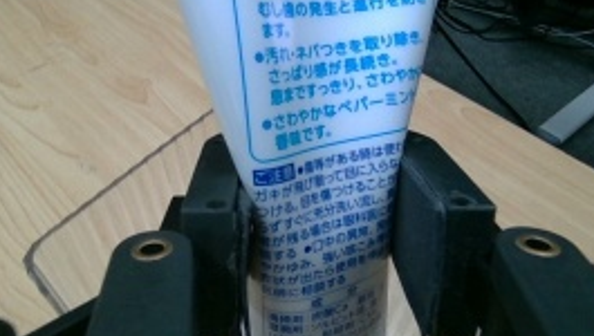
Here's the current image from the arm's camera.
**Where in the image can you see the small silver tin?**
not in frame

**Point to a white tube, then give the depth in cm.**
column 319, row 45, 7.3 cm

